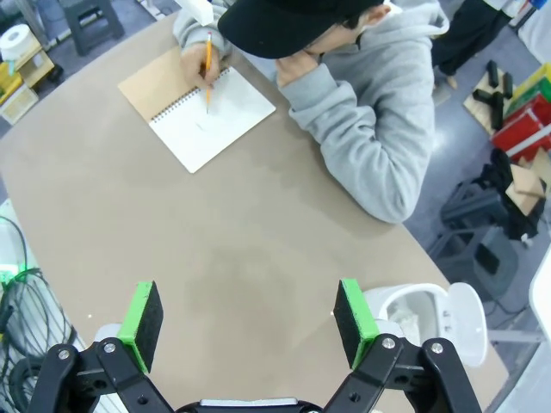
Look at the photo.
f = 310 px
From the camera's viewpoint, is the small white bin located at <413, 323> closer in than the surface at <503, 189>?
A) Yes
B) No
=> A
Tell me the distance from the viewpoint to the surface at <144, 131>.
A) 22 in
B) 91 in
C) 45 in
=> A
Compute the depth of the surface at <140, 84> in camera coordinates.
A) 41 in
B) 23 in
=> B
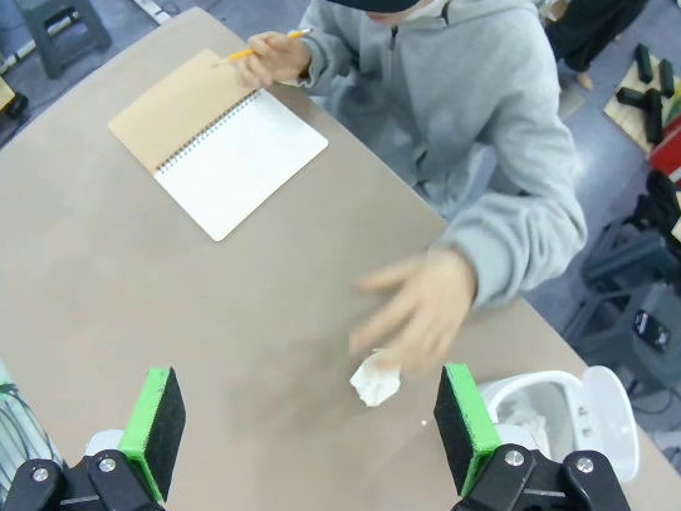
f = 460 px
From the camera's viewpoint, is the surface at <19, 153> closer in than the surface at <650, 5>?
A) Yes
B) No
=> A
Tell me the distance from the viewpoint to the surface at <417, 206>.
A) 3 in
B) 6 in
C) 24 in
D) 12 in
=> C
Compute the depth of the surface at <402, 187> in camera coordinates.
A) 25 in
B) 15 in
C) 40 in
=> A
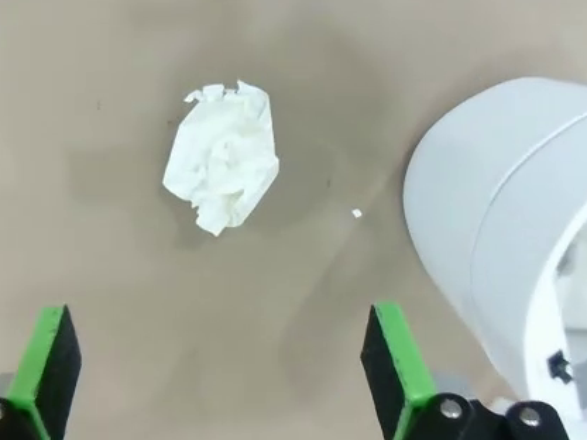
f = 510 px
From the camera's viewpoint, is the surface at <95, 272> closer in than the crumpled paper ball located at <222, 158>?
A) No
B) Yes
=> A
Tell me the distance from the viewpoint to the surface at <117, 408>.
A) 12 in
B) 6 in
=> A
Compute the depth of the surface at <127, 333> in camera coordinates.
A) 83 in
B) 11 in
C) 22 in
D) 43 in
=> B
